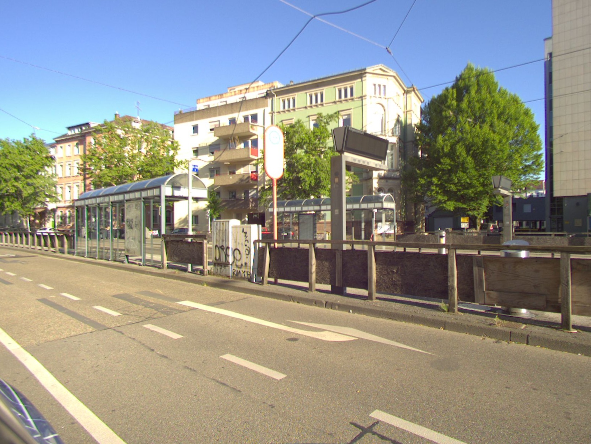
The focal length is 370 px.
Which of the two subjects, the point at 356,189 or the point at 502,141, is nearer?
the point at 502,141

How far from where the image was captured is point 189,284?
31.0ft

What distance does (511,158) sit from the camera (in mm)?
29617

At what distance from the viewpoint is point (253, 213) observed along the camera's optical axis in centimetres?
4200

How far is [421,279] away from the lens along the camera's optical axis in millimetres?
5791

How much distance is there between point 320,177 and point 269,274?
72.7 feet

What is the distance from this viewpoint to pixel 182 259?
35.8ft

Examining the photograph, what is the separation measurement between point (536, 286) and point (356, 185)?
31.4 m

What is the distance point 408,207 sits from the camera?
3962cm

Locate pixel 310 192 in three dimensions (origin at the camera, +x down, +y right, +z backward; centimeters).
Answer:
(-250, 134, -3264)

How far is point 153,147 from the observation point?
49201mm

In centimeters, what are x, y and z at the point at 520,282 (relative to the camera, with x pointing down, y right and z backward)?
(79, 302, -482)

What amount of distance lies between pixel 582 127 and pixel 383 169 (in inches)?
1316

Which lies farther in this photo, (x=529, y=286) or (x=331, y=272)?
(x=331, y=272)

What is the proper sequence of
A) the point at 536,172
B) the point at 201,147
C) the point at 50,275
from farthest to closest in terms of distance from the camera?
the point at 201,147 > the point at 536,172 > the point at 50,275

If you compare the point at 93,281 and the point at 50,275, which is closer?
the point at 93,281

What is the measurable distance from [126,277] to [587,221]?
36662mm

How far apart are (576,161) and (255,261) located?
34914 millimetres

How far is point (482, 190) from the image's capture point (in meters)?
28.5

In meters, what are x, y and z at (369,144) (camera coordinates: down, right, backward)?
(-1.58, 1.59, -7.74)

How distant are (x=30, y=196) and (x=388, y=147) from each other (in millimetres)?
63789

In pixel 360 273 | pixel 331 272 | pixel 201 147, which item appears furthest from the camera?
pixel 201 147

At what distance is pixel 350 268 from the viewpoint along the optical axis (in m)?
6.81
